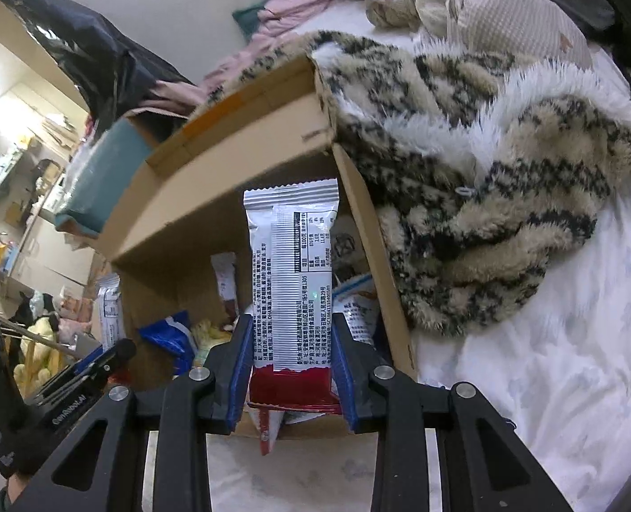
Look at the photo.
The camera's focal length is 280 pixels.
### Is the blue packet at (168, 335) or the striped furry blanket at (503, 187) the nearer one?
striped furry blanket

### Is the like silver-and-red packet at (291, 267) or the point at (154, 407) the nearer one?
point at (154, 407)

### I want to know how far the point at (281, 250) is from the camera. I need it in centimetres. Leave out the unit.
11.6

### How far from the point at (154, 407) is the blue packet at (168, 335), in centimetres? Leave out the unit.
24.9

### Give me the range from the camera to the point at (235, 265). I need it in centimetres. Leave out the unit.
30.0

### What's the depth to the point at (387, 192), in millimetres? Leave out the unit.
244

